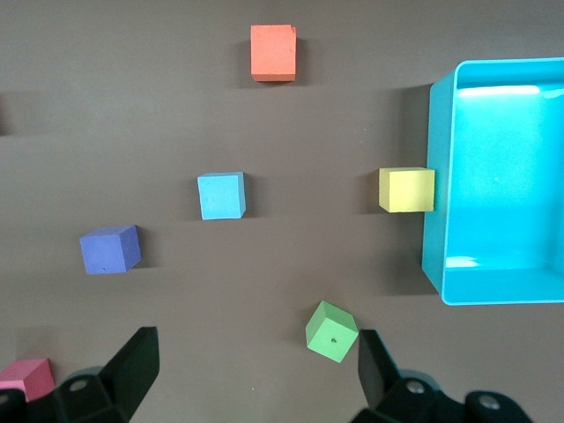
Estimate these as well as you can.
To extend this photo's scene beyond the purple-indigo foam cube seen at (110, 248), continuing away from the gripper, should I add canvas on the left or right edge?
Left.
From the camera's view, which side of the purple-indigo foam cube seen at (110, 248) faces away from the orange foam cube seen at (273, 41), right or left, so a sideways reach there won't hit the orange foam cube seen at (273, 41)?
Left.
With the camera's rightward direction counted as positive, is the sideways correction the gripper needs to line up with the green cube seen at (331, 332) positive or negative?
Positive.
